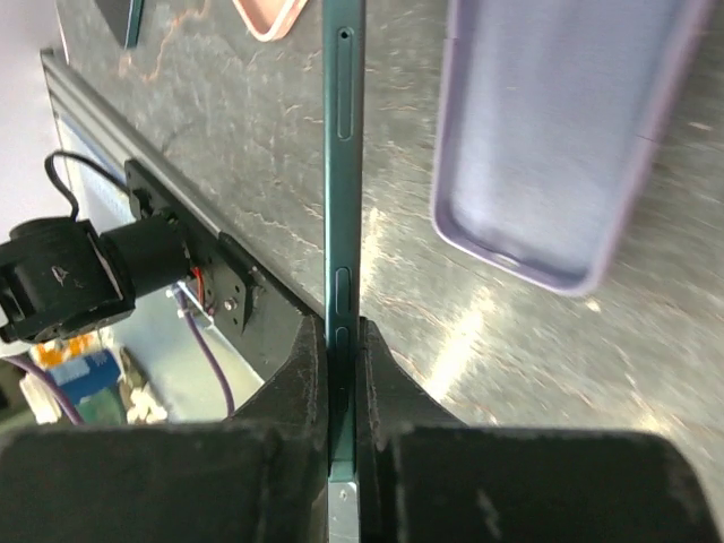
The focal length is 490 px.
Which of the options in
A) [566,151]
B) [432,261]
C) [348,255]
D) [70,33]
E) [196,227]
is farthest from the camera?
[70,33]

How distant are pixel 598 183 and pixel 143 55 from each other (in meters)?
0.354

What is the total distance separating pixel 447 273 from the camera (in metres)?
0.241

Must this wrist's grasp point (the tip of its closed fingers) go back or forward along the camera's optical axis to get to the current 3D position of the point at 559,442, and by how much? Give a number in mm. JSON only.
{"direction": "back", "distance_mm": 116}

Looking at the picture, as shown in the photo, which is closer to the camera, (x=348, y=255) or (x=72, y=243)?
(x=348, y=255)

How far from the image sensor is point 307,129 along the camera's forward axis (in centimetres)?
27.3

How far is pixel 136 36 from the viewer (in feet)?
1.216

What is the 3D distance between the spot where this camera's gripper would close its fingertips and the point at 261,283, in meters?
0.238

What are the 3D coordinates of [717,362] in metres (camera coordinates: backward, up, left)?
(-0.169, -0.031, -0.122)

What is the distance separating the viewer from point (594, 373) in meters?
0.204

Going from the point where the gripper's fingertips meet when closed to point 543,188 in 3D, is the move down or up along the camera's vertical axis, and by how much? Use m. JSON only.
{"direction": "up", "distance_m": 0.050}

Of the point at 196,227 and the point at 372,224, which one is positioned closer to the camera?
the point at 372,224

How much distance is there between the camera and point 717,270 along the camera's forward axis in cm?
15.8

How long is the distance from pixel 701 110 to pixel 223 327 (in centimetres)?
39.2

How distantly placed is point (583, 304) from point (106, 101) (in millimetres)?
473

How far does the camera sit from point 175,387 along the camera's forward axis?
2.225 feet

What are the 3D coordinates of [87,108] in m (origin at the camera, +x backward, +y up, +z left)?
(-0.504, 0.172, 0.289)

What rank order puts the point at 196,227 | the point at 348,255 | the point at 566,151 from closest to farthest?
the point at 348,255 < the point at 566,151 < the point at 196,227

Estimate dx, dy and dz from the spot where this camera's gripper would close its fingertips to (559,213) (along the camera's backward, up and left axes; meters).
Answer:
(-0.038, 0.040, -0.081)

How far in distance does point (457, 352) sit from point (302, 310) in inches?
5.22

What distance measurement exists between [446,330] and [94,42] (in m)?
0.412

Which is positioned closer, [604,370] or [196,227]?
[604,370]

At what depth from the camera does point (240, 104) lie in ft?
1.011

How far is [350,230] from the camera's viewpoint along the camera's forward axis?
10.0 cm

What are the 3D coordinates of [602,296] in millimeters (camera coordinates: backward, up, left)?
(-189, -10, -93)

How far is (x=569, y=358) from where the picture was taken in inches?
8.27

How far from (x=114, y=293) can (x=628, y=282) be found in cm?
34.3
